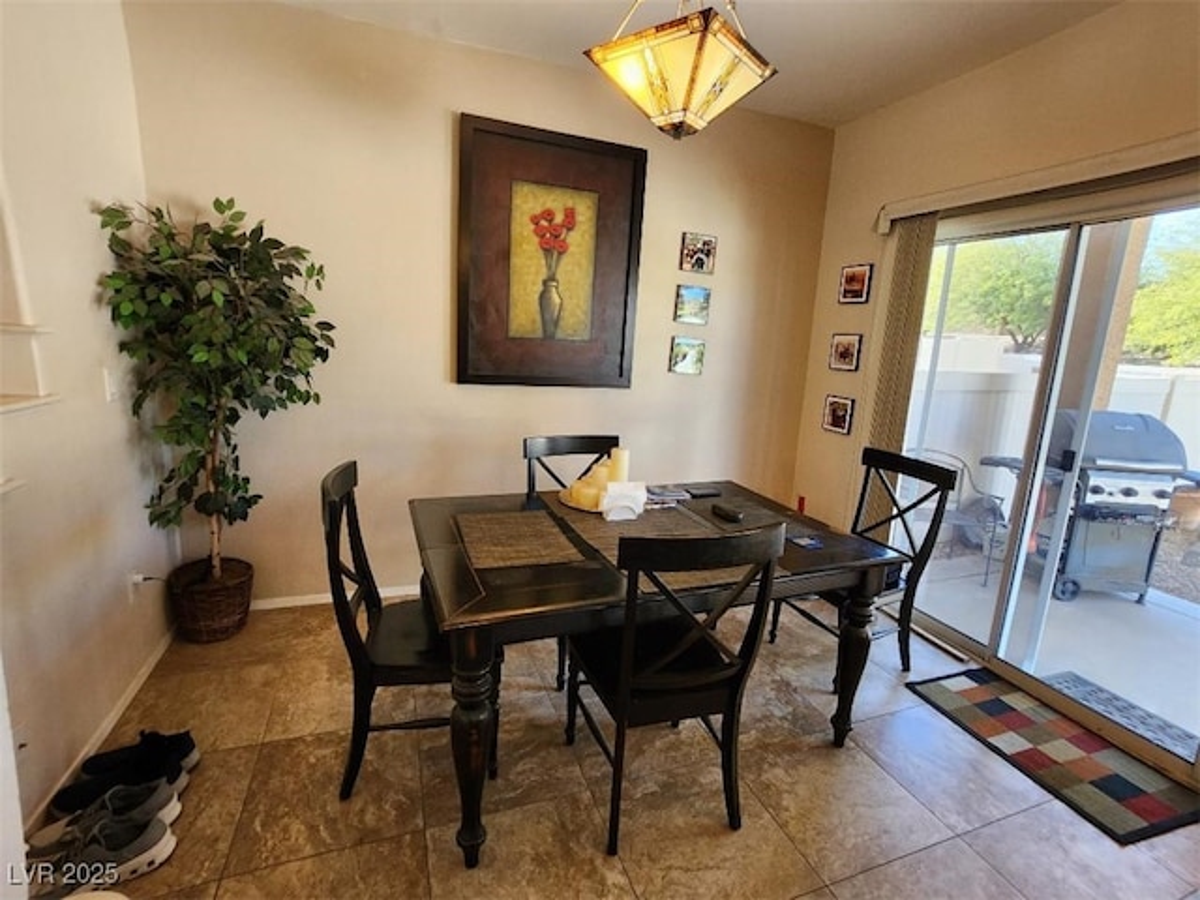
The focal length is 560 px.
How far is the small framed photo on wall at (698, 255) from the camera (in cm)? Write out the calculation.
Opposite edges: (699, 233), (694, 273)
Physical size ≈ 22.9 cm
Apparent size = √((699 − 694)² + (273 − 233)²) = 40 px
Depth = focal length × physical size / apparent size = 560 × 22.9 / 40 = 320.6 cm
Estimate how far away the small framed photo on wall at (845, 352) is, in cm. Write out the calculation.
Opposite edges: (845, 333), (845, 372)
Physical size ≈ 22.1 cm
Apparent size = 372 − 333 = 39 px
Depth = focal length × physical size / apparent size = 560 × 22.1 / 39 = 317.3 cm
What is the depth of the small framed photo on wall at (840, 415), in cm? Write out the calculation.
Opposite edges: (841, 396), (834, 433)
Physical size ≈ 22.5 cm
Apparent size = √((841 − 834)² + (433 − 396)²) = 38 px
Depth = focal length × physical size / apparent size = 560 × 22.5 / 38 = 331.6 cm
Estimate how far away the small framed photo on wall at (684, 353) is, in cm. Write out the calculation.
Opposite edges: (686, 336), (686, 375)
Physical size ≈ 22.6 cm
Apparent size = 375 − 336 = 39 px
Depth = focal length × physical size / apparent size = 560 × 22.6 / 39 = 324.5 cm
